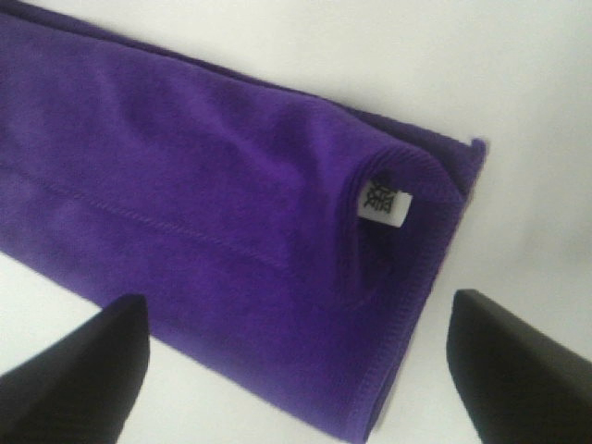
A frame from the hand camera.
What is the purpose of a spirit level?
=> A spirit level is used to check whether a surface is perfectly horizontal or vertical.
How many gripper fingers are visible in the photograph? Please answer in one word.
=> Two
What depth does the camera see the small white tag located at (386, 201) at?
=> About 16.2 cm
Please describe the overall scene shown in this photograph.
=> A folded purple cloth lies on a plain, pale surface, with part of its edge turned back to reveal a small white label bearing dark markings. Two dark, blurred gripper fingers are visible at the lower left and lower right of the image.
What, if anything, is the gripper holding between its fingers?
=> The gripper is not holding anything, as its fingers are apart.
What depth would a depth sensor at the camera report for point (175, 43)?
=> About 19.1 cm
